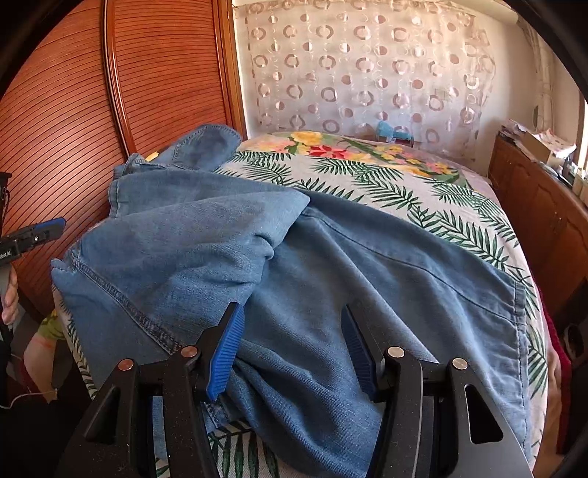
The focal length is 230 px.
[request] Please determine how far apart the surface at <373, 247> and the surface at <289, 185> are. Reply in plain English.
[reply] A straight line from the surface at <373, 247> to the surface at <289, 185> would be 18.6 centimeters long.
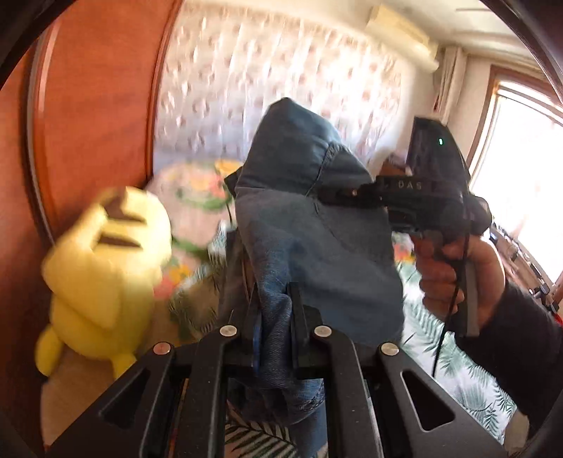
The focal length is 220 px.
[request] Please determine how far apart the surface at <199, 129> and the surface at <138, 272> are. Reply in plain English.
[reply] A straight line from the surface at <199, 129> to the surface at <138, 272> would be 170.0 centimeters long.
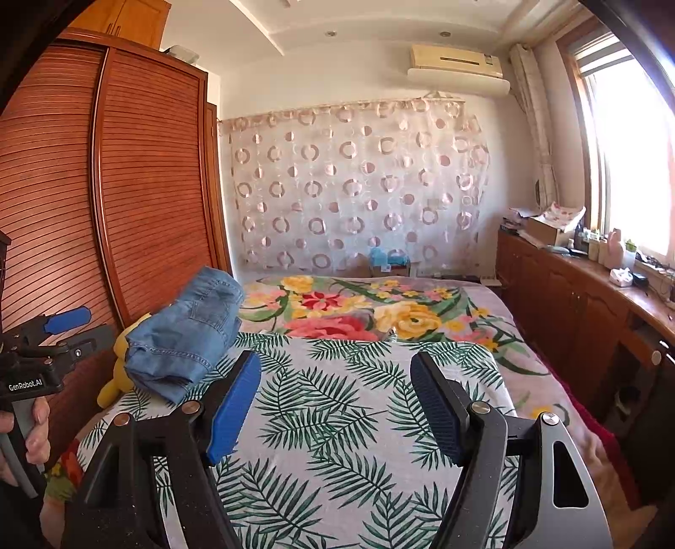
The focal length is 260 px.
[request] Please determine how far apart the surface at <314, 169> and the surface at <357, 409> are. Reply in plain English.
[reply] A straight line from the surface at <314, 169> to the surface at <357, 409> would be 202.5 centimeters long.
